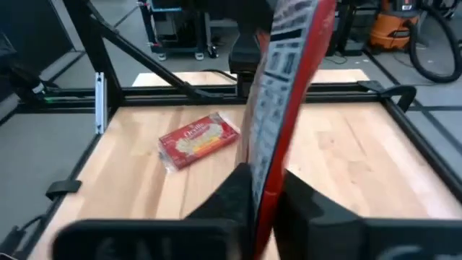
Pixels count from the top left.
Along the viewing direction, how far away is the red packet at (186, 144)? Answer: 515 mm, roughly.
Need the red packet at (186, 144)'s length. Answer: Probably 179 mm.
